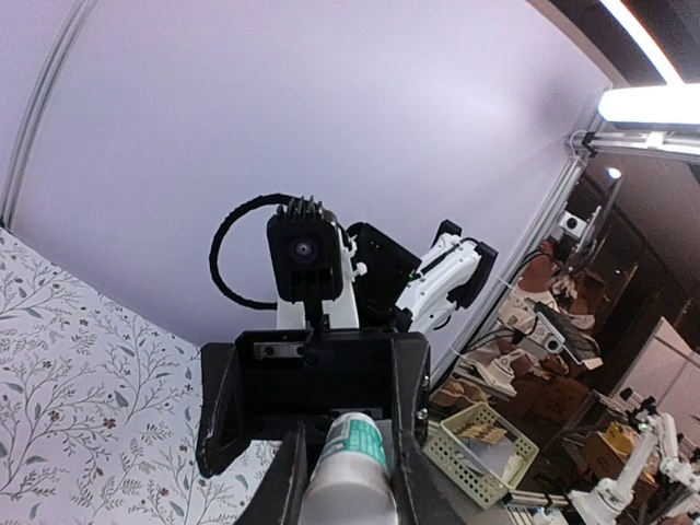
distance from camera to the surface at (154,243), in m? 0.644m
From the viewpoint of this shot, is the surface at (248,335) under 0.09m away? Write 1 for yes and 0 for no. 0
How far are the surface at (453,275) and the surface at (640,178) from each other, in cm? 414.3cm
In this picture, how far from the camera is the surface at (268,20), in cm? 55.8cm
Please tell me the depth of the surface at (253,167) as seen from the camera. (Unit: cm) 62.8cm
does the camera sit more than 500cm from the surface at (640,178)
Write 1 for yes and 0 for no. 0
